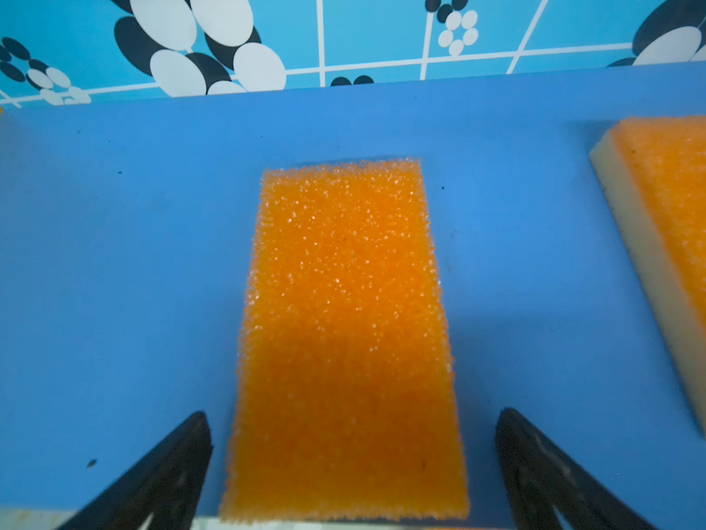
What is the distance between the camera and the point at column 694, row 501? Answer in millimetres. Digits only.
95
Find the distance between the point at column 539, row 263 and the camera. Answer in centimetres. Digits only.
13.0
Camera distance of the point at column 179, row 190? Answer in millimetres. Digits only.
157
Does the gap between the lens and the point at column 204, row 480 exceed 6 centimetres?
yes
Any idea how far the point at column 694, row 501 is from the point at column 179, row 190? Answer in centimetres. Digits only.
23.3
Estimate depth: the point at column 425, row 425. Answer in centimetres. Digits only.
8.8
